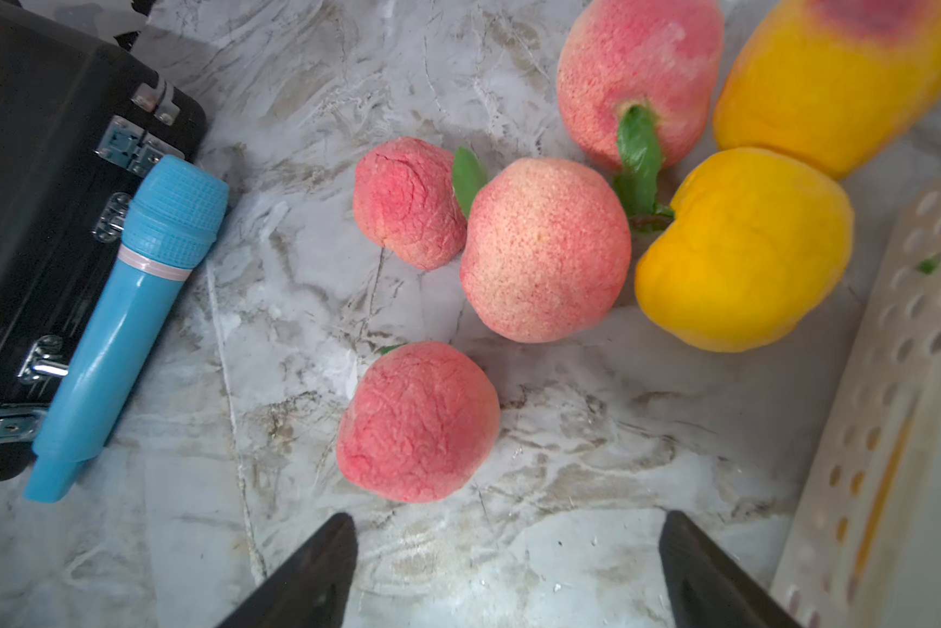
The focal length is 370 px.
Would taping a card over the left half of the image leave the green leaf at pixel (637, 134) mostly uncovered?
yes

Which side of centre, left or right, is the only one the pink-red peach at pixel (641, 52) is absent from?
left

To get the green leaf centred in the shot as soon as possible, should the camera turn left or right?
right

